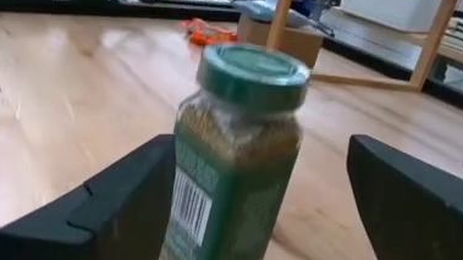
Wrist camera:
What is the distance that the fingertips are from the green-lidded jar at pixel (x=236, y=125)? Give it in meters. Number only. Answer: 0.039
